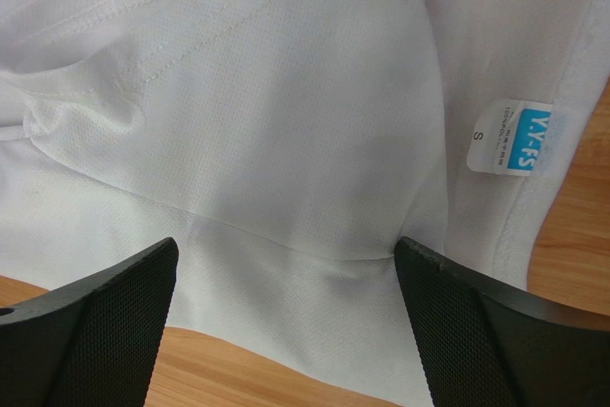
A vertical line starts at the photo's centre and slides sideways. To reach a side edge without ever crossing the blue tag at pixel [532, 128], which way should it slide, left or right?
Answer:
Left
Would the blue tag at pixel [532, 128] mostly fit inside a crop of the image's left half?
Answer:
No
